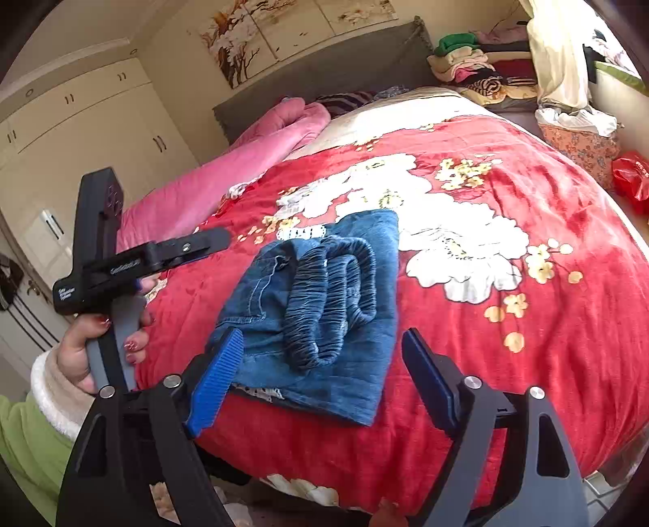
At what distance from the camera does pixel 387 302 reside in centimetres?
20.6

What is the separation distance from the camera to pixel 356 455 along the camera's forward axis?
144mm

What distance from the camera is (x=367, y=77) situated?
1.539 metres

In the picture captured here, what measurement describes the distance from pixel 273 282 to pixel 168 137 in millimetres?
3195

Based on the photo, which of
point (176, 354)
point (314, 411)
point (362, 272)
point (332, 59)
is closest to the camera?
point (314, 411)

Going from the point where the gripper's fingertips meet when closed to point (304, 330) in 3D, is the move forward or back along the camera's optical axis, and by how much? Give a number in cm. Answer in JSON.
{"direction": "forward", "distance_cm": 4.4}

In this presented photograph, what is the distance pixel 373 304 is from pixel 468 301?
0.272 feet

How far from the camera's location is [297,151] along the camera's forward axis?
0.995 metres

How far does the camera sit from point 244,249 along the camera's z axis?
17.01 inches

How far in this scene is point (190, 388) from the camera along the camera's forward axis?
0.073 meters

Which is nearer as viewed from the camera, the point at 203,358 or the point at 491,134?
the point at 203,358

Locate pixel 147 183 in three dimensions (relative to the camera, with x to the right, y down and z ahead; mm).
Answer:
(-1900, -906, 2109)

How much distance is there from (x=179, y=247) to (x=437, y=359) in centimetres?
16.5

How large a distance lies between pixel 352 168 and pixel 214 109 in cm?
245.9

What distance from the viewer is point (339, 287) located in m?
0.200

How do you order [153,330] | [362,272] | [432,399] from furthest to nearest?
[153,330] → [362,272] → [432,399]

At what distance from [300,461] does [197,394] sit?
151 mm

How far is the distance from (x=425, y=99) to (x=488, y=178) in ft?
3.405

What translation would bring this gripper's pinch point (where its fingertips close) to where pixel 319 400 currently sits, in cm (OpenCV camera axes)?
(-0.3, 5.9, 3.1)

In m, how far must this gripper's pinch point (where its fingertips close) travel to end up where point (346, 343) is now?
0.070

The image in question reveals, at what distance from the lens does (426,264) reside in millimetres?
231

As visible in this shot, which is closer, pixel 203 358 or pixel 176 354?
pixel 203 358

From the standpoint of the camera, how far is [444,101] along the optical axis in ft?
2.628

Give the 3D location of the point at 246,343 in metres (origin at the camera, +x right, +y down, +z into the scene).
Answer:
(-0.066, 0.067, 0.202)

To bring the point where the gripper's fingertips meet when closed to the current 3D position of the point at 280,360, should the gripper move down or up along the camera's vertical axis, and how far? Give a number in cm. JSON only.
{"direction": "down", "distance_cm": 3.9}

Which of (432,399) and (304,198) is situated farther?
(304,198)

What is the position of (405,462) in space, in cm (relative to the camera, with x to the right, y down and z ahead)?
(5.8, 13.7, 12.6)
